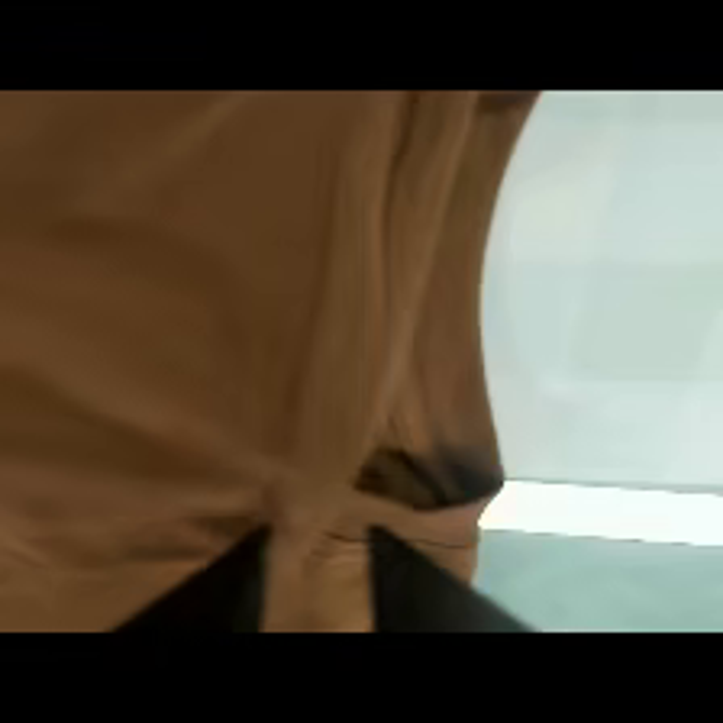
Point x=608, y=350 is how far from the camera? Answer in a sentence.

Its depth is about 10.1 in.

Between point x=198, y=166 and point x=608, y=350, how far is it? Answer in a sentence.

They're about 5.9 in apart.

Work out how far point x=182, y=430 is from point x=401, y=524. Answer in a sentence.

It comes to 3.6 in.

